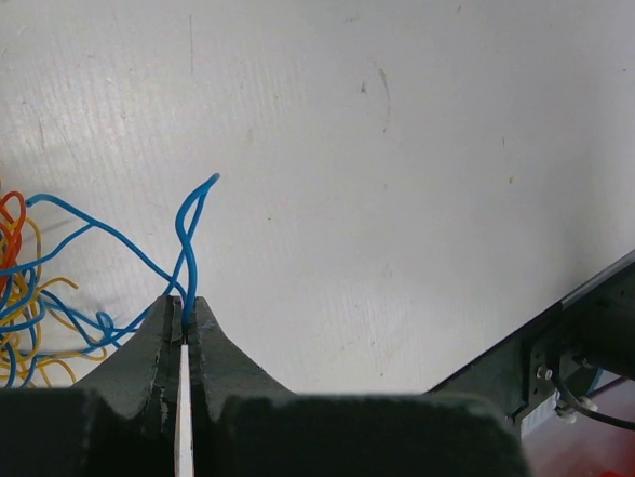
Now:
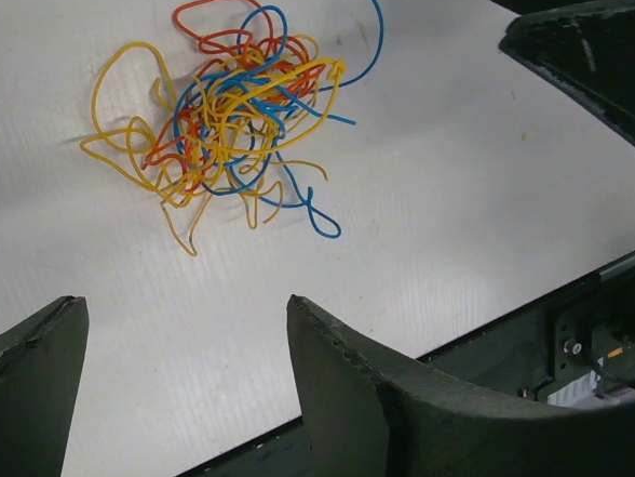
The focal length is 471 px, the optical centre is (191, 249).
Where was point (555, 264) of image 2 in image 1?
[530, 297]
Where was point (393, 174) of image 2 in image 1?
[404, 219]
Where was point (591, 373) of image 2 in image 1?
[555, 394]
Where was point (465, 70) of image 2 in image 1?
[467, 118]
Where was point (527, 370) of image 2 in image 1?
[506, 398]
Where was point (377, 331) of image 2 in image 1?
[385, 374]
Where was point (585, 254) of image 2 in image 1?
[553, 286]
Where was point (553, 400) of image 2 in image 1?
[525, 424]
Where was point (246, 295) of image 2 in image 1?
[269, 350]
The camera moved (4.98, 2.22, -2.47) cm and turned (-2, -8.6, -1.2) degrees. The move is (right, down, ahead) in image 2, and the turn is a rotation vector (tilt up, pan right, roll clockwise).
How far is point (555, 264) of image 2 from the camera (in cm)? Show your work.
Same point in image 1: (530, 297)
Lens distortion: too large to triangulate
Depth by eye ~ 36.8 cm
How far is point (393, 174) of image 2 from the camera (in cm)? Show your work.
Same point in image 1: (404, 219)
Lens distortion: small
With the camera's turn undone = (404, 219) rotated by (2, 8.6, 1.2) degrees = (498, 205)
Parallax in x = 498 - 393 = 105 px
Pixels from centre = 498 - 191 = 307 px
Depth = (focal length * move right - pixels from centre * move ahead) / parallax = (471 * 4.98 - 307 * (-2.47)) / 105 = (2345.58 - (-758.29)) / 105 = 3103.87 / 105 = 29.6 cm
